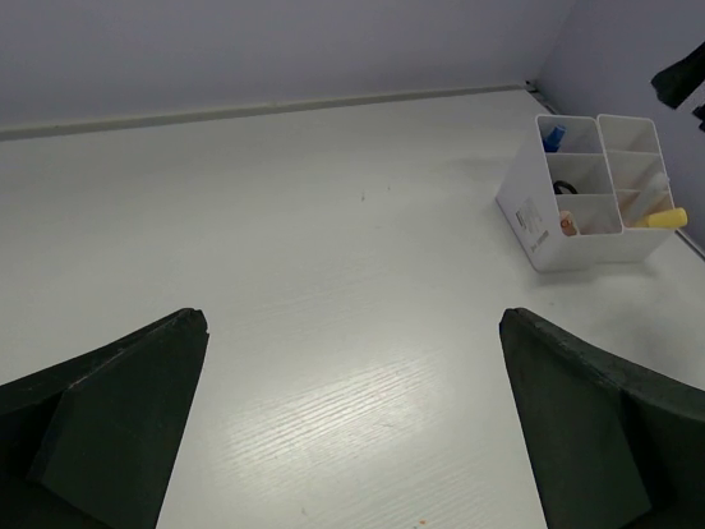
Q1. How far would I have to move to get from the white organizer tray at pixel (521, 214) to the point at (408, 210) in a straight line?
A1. 6 inches

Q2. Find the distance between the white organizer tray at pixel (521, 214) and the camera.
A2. 25 inches

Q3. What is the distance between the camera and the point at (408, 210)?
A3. 26 inches

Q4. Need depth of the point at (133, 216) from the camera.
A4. 22 inches

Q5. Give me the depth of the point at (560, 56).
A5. 37 inches

